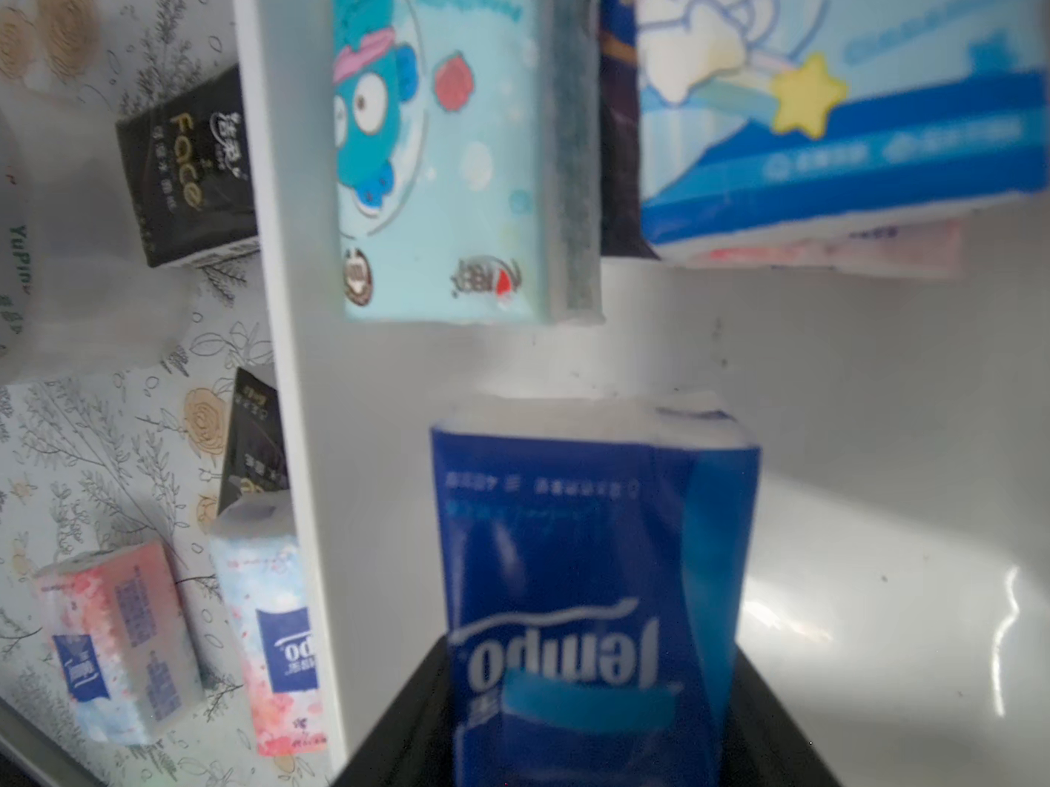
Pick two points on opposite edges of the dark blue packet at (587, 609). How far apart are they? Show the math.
True size ~ 4.1 cm
Endpoints: (446, 609), (738, 609)
Apparent size = 738 - 446 = 292 px
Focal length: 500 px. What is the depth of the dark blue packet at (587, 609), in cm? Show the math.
Depth = focal length * true size / apparent size = 500 * 4.1 / 292 = 7.0 cm
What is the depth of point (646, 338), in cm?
13.7
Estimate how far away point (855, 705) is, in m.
0.13
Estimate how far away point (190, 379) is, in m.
0.21
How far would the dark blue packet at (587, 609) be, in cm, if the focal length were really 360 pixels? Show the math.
Depth = focal length * true size / apparent size = 360 * 4.1 / 292 = 5.1 cm
